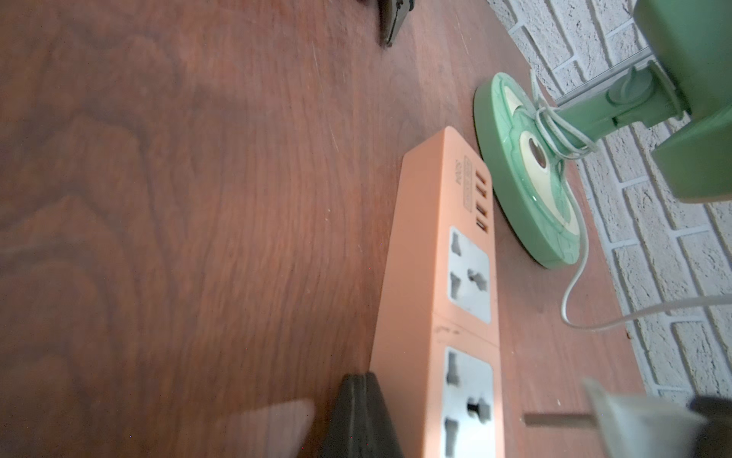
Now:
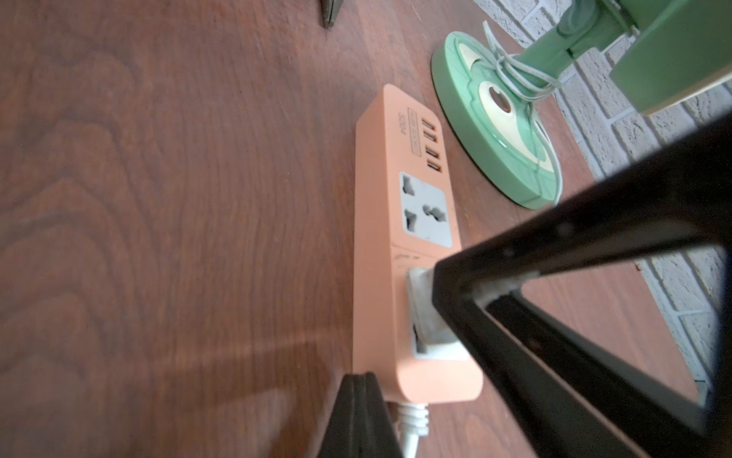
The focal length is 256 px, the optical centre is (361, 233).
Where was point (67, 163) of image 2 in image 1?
[77, 175]
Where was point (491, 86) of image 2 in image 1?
[531, 137]
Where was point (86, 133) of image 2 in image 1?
[108, 138]
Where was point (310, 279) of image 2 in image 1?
[339, 343]
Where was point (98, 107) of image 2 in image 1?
[127, 105]
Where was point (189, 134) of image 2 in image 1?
[229, 152]
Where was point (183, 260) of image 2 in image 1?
[201, 314]
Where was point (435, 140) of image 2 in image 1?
[484, 195]
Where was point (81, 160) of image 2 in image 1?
[96, 172]
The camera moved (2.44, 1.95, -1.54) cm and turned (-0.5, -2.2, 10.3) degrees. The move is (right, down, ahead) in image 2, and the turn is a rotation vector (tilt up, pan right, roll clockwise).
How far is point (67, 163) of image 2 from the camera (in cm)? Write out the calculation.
Same point in image 1: (77, 175)
Lens distortion: small
With the camera's turn undone = (77, 175) rotated by (0.5, 2.2, -10.3) degrees = (92, 224)
Shift in y = 224 - 163 = 61 px
Pixels from centre = 224 - 233 = -9 px
Depth = (focal length · move down - pixels from centre · move ahead) / shift = (256 · 1.95 - (-9) · (-1.54)) / 61 = (499.2 - 13.86) / 61 = 485.34 / 61 = 8.0 cm
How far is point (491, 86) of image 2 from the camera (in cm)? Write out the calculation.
Same point in image 1: (531, 137)
Lens distortion: small, but non-square pixels can throw off triangulation
Estimated depth ≈ 26.1 cm
